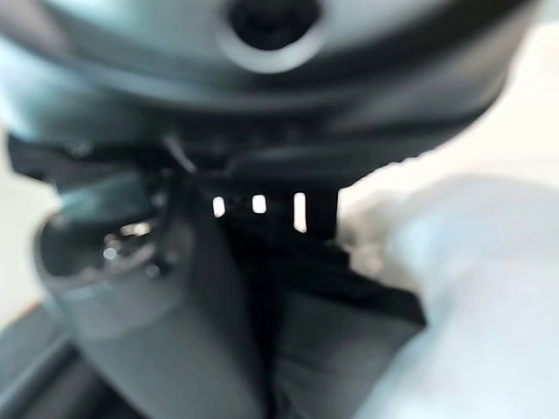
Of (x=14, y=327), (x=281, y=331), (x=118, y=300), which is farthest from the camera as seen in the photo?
(x=14, y=327)

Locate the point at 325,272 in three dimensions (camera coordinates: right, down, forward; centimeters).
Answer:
(1.4, 1.6, 7.7)

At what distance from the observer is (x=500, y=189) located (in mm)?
84

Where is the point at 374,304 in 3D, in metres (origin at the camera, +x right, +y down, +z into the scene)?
(0.025, 0.023, 0.070)

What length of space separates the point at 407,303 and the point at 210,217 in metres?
0.055

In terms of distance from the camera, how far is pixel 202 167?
59 millimetres

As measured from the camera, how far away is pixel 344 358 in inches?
2.50

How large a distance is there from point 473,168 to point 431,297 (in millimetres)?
50

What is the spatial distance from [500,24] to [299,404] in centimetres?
8.6

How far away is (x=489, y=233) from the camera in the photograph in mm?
78

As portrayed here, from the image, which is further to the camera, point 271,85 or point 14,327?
point 14,327

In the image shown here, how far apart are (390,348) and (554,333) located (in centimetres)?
4.2

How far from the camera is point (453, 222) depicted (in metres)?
0.082

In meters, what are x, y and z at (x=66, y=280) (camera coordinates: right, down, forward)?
(-0.037, 0.011, 0.046)

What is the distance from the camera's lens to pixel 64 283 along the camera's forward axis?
46 millimetres

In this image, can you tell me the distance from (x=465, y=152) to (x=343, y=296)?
0.244 ft

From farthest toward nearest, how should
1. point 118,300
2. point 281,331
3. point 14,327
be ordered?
1. point 14,327
2. point 281,331
3. point 118,300

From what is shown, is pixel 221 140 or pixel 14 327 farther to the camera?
pixel 14 327

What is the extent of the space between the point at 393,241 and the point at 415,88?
5.3 cm

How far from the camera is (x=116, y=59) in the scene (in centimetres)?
4.4

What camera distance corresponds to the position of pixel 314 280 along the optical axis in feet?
0.250

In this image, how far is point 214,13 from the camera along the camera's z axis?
43 mm

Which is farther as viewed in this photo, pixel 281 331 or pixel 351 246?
pixel 351 246
